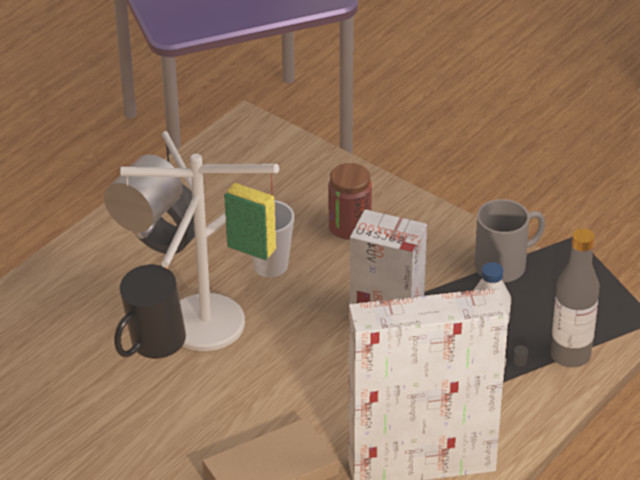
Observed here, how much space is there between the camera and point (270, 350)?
9.710ft

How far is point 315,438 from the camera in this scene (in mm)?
2789

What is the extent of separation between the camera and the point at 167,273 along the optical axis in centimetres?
268.0

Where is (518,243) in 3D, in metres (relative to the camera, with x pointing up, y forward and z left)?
(-0.005, 3.023, -0.299)

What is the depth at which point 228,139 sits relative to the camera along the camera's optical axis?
3.334 meters

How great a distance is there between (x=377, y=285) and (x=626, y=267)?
4.366 feet

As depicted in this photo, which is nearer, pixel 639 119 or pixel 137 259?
pixel 137 259

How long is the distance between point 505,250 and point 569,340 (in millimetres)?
200

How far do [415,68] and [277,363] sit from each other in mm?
1849

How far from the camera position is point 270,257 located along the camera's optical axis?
293.1 centimetres

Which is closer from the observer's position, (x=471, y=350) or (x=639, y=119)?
(x=471, y=350)

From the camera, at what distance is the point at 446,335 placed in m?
2.588

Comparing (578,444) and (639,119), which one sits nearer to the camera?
(578,444)

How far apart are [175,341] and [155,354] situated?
33 millimetres

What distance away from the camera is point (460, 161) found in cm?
441.4

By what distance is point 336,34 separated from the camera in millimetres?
4774

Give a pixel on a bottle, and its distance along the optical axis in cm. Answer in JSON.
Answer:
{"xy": [576, 305], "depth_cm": 284.6}

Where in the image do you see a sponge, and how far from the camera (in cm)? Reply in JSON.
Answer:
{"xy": [250, 221], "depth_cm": 276.9}

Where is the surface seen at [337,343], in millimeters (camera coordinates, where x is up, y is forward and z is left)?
(-153, 2970, -26)
